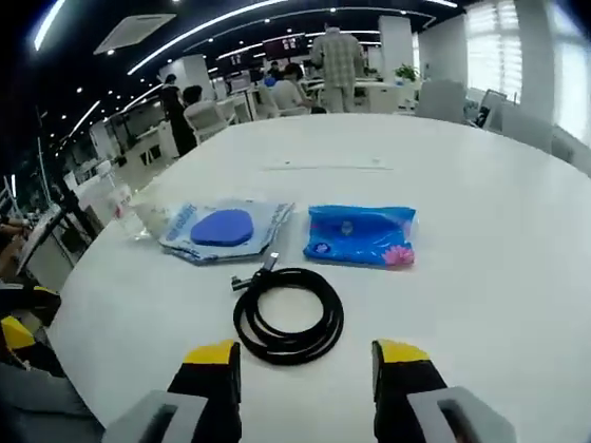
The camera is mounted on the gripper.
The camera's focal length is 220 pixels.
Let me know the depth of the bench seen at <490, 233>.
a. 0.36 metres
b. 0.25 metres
b
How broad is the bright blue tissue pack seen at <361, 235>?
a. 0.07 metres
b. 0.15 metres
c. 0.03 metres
a
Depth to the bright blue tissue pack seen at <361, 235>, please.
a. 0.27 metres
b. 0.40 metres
a
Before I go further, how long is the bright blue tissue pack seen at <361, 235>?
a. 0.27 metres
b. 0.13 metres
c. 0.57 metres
b
